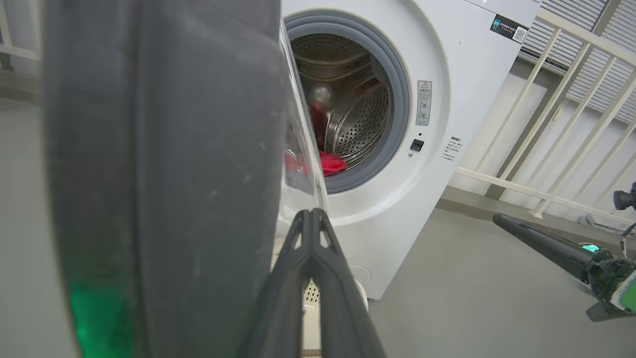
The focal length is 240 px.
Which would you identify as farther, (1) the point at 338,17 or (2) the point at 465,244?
(2) the point at 465,244

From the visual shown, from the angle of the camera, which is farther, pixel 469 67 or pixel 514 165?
pixel 514 165

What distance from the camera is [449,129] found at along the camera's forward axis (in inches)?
17.24

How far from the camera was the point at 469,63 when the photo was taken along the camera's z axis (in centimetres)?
39.4

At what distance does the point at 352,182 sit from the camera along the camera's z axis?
502mm

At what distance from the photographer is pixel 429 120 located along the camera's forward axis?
17.54 inches

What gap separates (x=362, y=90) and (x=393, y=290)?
59.8cm

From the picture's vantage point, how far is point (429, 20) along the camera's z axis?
0.367 meters

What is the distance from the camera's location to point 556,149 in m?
1.126

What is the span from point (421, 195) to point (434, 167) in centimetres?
6.4

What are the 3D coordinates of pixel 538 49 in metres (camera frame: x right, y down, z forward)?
(0.888, -0.492, 0.927)

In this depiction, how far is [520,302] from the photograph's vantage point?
0.783 metres

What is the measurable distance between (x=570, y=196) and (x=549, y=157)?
31.7 cm

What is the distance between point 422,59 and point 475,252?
908mm

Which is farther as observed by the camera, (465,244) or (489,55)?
(465,244)

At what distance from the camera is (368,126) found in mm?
773

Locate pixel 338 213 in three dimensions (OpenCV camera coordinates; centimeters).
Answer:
(4.7, 9.0, 53.3)
